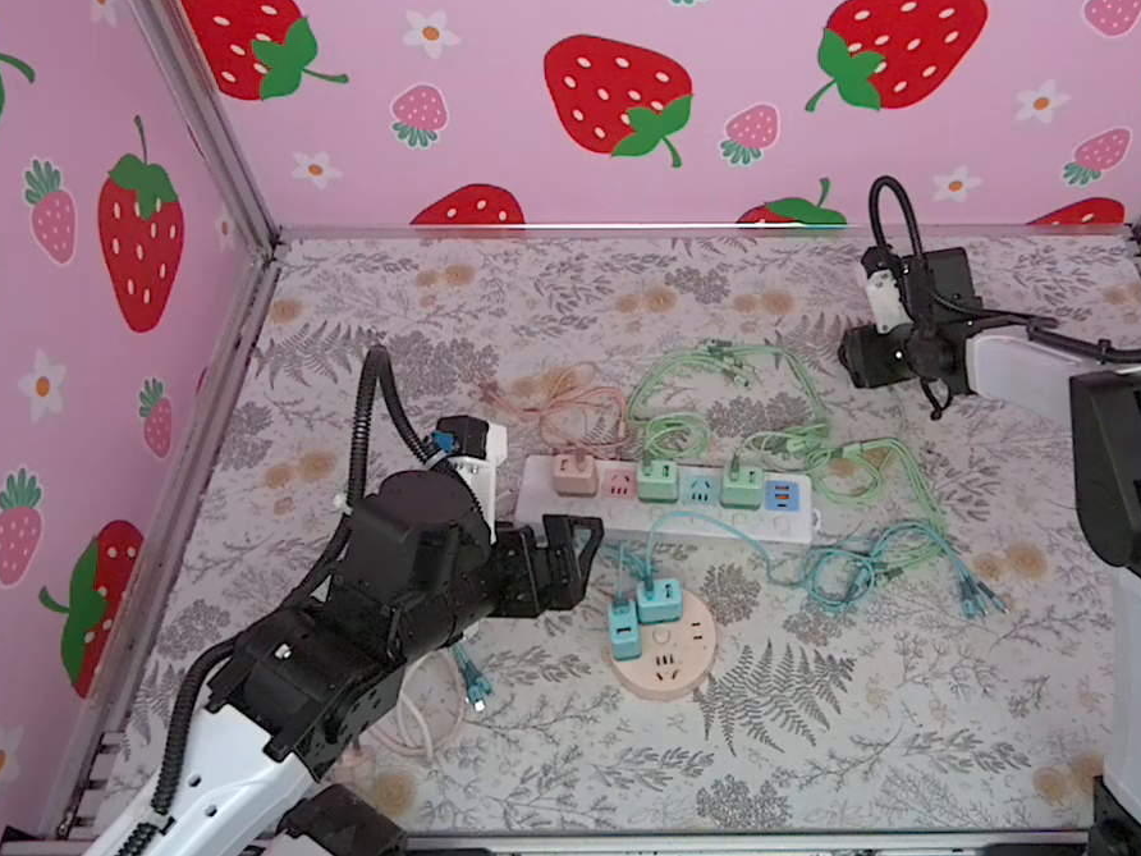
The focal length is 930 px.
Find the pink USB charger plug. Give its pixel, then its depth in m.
(573, 472), 0.923 m
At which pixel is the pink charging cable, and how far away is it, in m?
(582, 417), 1.061 m
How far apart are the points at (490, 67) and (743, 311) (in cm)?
42.1
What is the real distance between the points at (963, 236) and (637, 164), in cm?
44.2
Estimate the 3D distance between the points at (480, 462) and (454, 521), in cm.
10.8
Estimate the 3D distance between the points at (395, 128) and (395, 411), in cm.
60.9
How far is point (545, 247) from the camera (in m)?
1.232
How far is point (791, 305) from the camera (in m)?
1.167
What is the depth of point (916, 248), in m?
0.892
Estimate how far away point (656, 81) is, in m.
1.105
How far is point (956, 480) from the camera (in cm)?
101.0
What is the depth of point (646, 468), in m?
0.921
